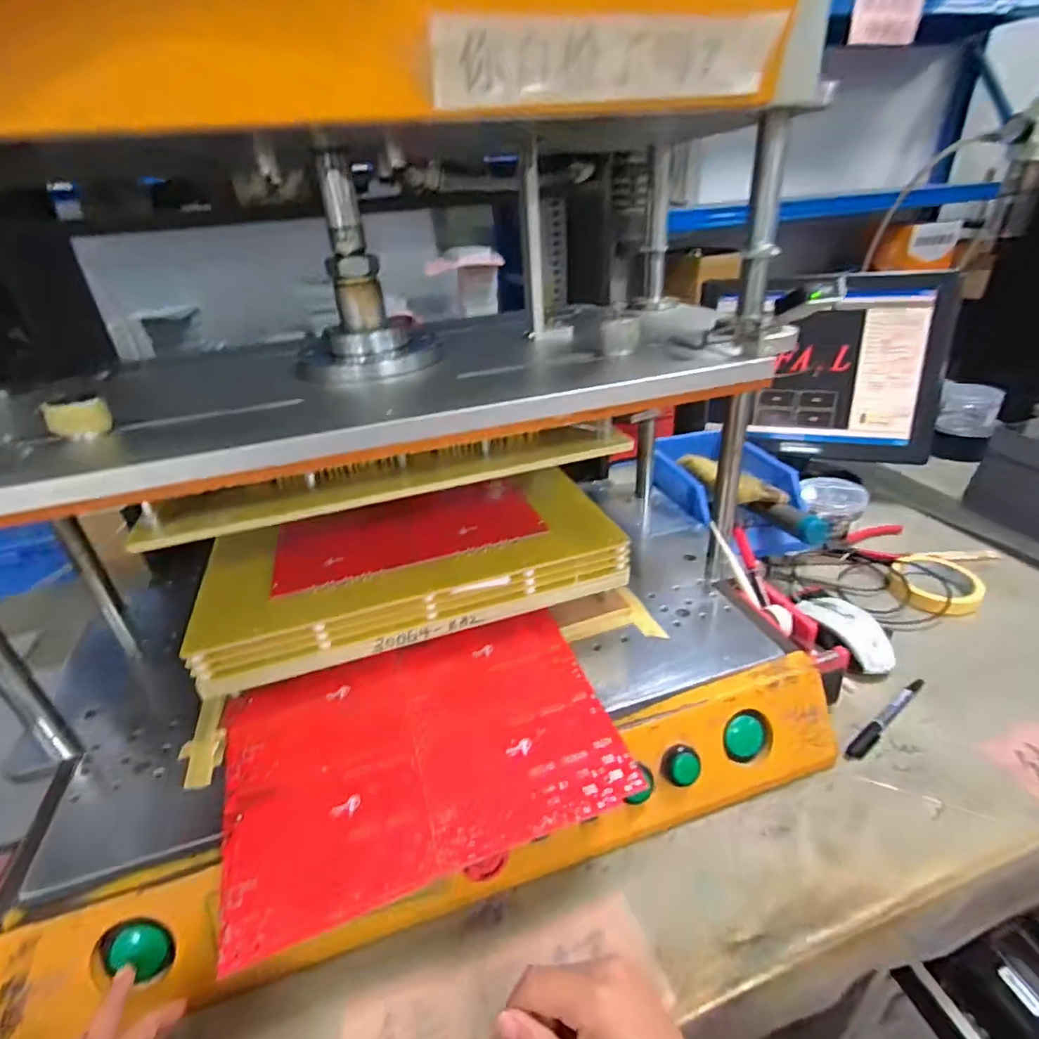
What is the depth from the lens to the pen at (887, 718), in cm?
53.1
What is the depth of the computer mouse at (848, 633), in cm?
61.3
